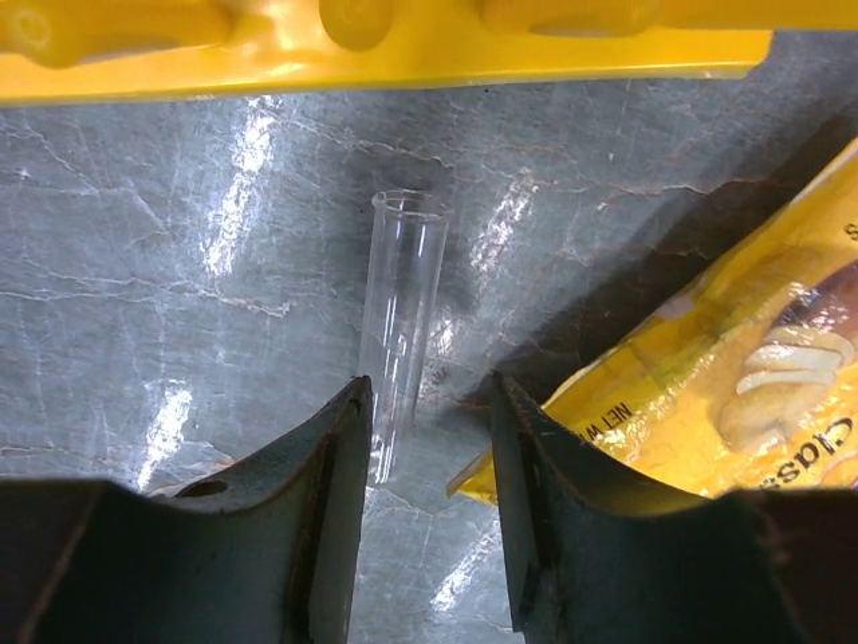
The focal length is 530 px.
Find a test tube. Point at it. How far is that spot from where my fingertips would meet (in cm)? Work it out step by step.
Where the fingertips would meet: pixel (429, 393), depth ≈ 14.9 cm
Test tube: pixel (409, 227), depth ≈ 15.3 cm
Ahead = object depth - fingertip depth = 15.3 - 14.9 = 0.4 cm
Right of the fingertips ≈ -0.6 cm
Down from the fingertips ≈ -4.8 cm
Distance = √(ahead² + right² + down²) = √(0.4² + (-0.6)² + (-4.8)²) = 4.9 cm
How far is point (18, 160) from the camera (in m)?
0.134
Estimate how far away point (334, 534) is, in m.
0.091
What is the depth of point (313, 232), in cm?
15.1
